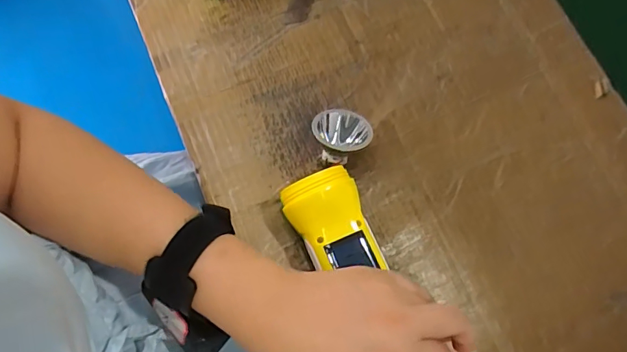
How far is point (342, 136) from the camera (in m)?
0.33
